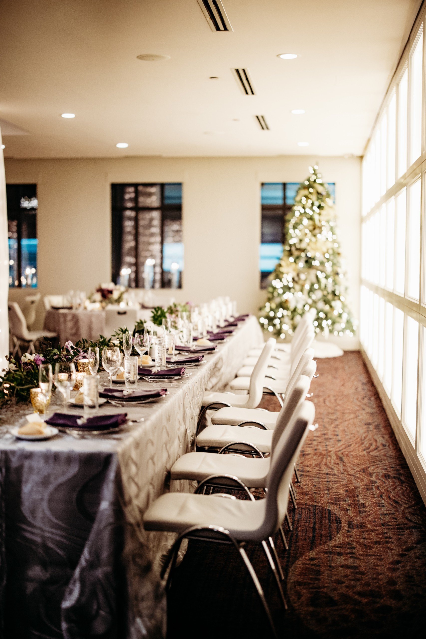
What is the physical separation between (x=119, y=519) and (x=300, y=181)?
9.97m

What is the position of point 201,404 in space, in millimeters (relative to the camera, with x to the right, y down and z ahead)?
(-77, 569, 4047)

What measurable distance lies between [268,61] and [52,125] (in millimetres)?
4117

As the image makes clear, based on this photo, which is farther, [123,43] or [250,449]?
[123,43]

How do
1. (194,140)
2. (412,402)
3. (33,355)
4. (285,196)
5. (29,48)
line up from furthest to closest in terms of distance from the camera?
(285,196) > (194,140) > (29,48) > (412,402) > (33,355)

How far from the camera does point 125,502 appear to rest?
2.11 m

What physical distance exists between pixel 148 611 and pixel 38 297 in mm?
9024

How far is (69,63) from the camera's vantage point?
5895 millimetres

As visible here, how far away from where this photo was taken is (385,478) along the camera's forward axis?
14.2 ft

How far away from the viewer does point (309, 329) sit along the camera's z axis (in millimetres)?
4812

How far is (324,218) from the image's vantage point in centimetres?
1020

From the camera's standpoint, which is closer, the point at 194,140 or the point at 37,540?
the point at 37,540

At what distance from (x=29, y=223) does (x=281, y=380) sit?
8333 mm

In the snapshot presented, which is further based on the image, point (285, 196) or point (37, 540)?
point (285, 196)

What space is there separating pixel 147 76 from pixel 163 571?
5144 mm

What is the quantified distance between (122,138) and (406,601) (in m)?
8.45

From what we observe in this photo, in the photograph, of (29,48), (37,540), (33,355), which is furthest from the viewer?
(29,48)

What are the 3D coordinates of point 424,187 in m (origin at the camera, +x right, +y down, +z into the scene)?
(1.36, -0.85, 3.89)

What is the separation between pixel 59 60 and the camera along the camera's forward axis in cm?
582

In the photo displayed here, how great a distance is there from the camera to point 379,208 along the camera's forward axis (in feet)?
24.6

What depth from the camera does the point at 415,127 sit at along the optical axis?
15.5ft

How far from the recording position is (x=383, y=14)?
184 inches

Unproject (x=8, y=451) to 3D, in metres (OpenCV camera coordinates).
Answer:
(-0.74, 0.47, 2.17)
